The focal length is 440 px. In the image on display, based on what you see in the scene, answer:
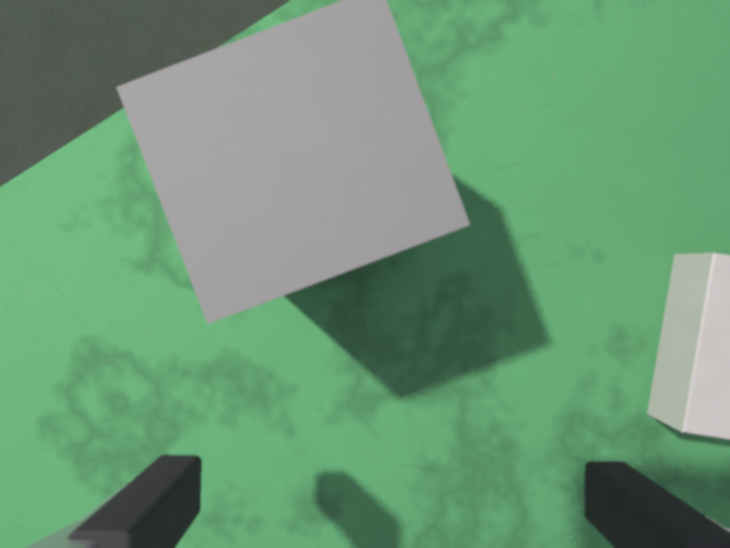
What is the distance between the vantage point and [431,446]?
17.0 centimetres

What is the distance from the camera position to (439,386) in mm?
170

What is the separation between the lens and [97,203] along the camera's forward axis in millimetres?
169

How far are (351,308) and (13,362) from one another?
13.4 centimetres

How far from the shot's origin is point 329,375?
0.557 ft

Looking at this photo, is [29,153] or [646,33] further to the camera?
[29,153]

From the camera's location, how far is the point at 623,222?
0.169m

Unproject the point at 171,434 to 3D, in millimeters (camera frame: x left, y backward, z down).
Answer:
(76, -170, 63)

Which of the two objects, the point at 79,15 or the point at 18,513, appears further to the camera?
the point at 79,15

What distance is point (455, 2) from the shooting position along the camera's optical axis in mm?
167

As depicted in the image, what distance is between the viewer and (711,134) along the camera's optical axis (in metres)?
0.168

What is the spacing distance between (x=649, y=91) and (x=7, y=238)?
25.5cm

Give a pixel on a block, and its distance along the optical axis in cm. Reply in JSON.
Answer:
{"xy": [293, 155], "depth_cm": 8.7}

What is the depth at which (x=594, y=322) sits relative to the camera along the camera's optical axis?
0.169 meters

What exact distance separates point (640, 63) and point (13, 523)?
303 mm

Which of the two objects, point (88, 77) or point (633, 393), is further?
point (88, 77)

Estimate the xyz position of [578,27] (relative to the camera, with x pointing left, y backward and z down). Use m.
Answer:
(-0.082, -0.167, -0.094)

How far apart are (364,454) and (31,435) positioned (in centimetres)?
13.1
